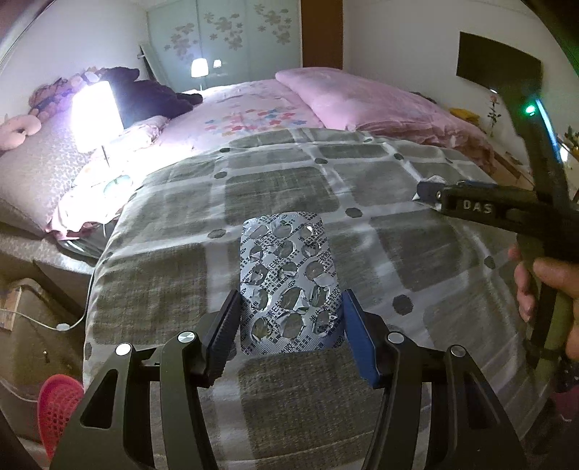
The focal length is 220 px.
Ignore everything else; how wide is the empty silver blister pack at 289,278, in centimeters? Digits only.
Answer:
5.6
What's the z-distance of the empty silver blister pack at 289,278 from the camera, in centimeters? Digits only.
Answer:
12.4
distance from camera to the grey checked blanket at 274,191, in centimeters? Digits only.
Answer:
23.0
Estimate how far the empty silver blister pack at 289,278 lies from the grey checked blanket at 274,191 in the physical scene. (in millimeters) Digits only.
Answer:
129
